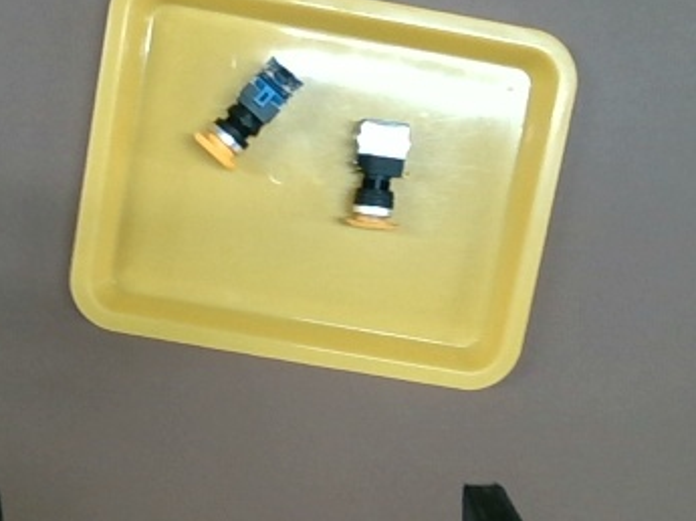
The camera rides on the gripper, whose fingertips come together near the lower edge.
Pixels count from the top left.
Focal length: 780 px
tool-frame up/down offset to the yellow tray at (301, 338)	Down by 78mm.
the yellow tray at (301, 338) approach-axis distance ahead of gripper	410mm.
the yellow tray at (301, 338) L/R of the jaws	Right.
